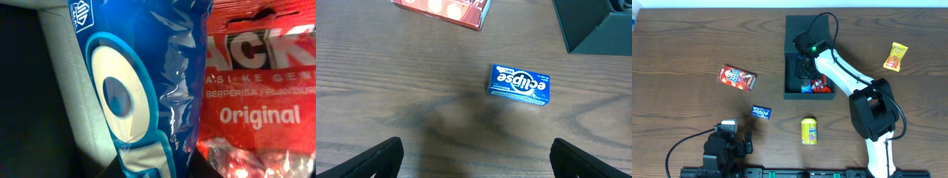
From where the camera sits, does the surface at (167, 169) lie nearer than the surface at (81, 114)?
yes

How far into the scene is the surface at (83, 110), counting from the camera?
Approximately 13.6 centimetres.

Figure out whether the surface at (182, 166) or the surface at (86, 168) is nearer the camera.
It's the surface at (182, 166).

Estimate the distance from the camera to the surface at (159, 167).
It's roughly 5.8 centimetres from the lens.

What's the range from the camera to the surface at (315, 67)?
The depth is 8.4 centimetres.

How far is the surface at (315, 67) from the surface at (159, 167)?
Around 9.5 centimetres, point to point.

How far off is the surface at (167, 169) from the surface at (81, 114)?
Looks like 10.4 centimetres.

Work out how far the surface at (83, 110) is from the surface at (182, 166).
They're about 10.3 centimetres apart.

